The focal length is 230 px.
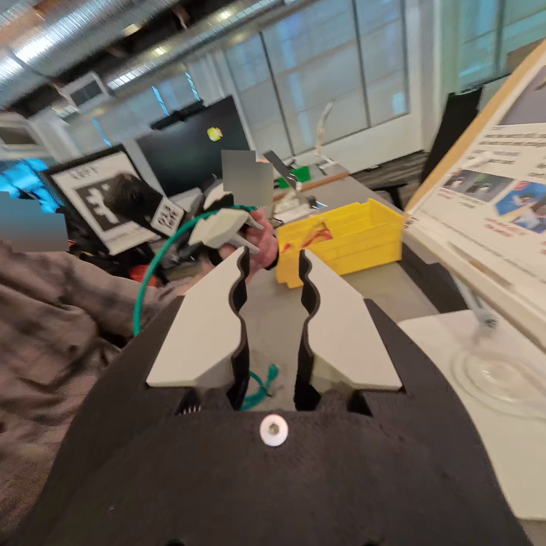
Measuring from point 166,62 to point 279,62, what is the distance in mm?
1898

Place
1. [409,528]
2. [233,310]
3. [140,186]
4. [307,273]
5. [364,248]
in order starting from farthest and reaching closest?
[364,248], [140,186], [307,273], [233,310], [409,528]

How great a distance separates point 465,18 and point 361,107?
1.789 metres

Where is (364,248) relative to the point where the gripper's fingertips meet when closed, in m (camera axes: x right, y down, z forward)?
(0.202, -0.039, 0.353)

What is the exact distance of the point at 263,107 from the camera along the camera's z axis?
4411mm

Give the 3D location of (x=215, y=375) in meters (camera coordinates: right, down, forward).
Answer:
(-0.017, 0.030, 0.066)

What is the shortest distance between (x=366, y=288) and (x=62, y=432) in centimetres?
54.4

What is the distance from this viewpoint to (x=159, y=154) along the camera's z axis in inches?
139.85

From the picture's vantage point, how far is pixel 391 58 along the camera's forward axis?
3969mm

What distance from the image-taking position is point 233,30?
348.2 centimetres

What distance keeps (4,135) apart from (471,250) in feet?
21.636

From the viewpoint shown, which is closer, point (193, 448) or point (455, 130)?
point (193, 448)

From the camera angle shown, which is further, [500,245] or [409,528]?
[500,245]

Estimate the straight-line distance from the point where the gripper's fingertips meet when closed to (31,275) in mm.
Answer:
422

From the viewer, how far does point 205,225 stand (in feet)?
0.689

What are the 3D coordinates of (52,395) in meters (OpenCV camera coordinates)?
(-0.314, 0.175, 0.327)

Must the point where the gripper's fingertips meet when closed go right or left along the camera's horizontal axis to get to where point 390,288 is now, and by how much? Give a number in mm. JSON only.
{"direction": "right", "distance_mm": 232}

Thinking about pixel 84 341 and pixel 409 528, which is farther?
pixel 84 341

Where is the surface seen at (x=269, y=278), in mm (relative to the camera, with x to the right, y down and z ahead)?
(-9, 16, 663)

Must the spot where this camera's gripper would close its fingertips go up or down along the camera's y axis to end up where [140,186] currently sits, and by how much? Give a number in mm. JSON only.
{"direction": "up", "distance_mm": 78}

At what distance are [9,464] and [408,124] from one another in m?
5.872

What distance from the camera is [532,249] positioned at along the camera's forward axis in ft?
0.519

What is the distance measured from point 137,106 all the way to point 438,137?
5438 mm

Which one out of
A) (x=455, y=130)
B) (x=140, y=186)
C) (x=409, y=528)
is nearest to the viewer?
(x=409, y=528)

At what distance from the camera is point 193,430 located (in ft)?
0.162

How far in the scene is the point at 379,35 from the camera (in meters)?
3.845

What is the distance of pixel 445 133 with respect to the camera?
1038 millimetres
